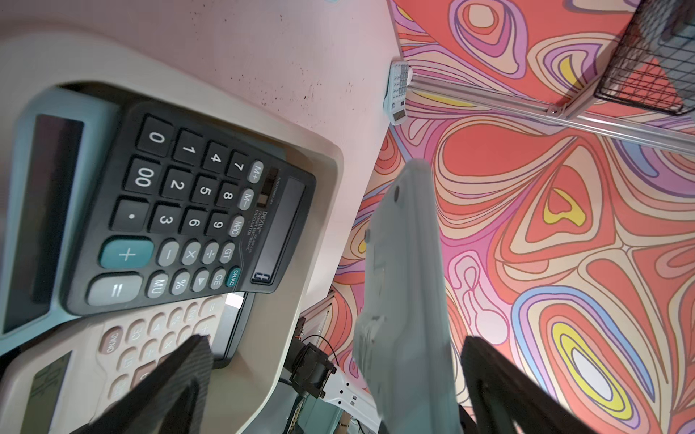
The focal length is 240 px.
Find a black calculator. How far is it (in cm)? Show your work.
Pixel: (196, 216)
Edge pixels: (91, 197), (283, 273)
Size in pixels = √((283 - 91)² + (273 - 197)²) = 206 px
True size ≈ 14.9 cm
Depth = focal length · true size / size in pixels = 240 · 14.9 / 206 = 17.4 cm
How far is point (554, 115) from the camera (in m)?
0.659
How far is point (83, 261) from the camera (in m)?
0.126
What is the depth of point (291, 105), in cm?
35.4
